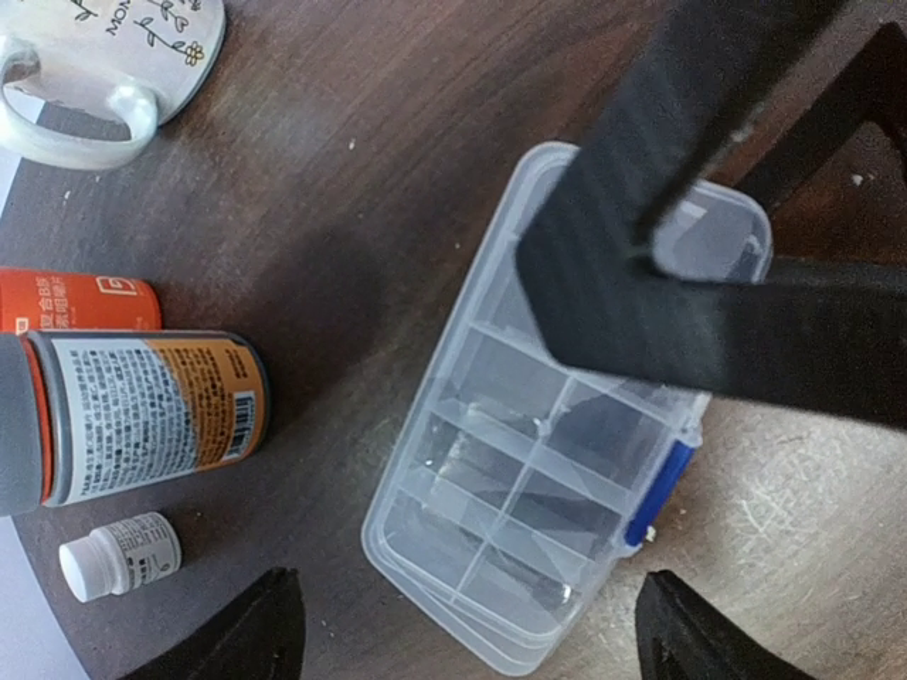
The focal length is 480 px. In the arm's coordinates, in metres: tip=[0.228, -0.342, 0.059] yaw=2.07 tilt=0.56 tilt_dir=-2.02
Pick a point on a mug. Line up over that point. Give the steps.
Mug: at (128, 63)
Where the gripper would land: (504, 559)
Gap right in the picture ≈ -0.157 m
Gap up in the picture ≈ 0.181 m
Picture right, in the arm's axes = (cos(yaw), sin(yaw)) = (cos(2.07), sin(2.07)) = (-0.479, 0.878)
Picture up, in the arm's axes = (-sin(yaw), cos(yaw)) = (-0.878, -0.479)
Move = gap right * picture right + gap up * picture up = -0.157 * (-0.479, 0.878) + 0.181 * (-0.878, -0.479) = (-0.084, -0.225) m
New position = tip + move = (0.228, -0.342) + (-0.084, -0.225) = (0.144, -0.567) m
Length of the move = sqrt((-0.084)^2 + (-0.225)^2) = 0.240 m
Lined up before moving (within 0.02 m)? 0.240 >= 0.02, so no
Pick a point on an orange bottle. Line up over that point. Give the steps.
Orange bottle: at (128, 298)
Where the gripper would land: (504, 559)
Gap right in the picture ≈ -0.175 m
Gap up in the picture ≈ 0.081 m
Picture right, in the arm's axes = (cos(yaw), sin(yaw)) = (cos(2.07), sin(2.07)) = (-0.479, 0.878)
Picture up, in the arm's axes = (-sin(yaw), cos(yaw)) = (-0.878, -0.479)
Move = gap right * picture right + gap up * picture up = -0.175 * (-0.479, 0.878) + 0.081 * (-0.878, -0.479) = (0.013, -0.192) m
New position = tip + move = (0.228, -0.342) + (0.013, -0.192) = (0.241, -0.534) m
Length of the move = sqrt(0.013^2 + (-0.192)^2) = 0.192 m
Lined up before moving (within 0.02 m)? 0.192 >= 0.02, so no
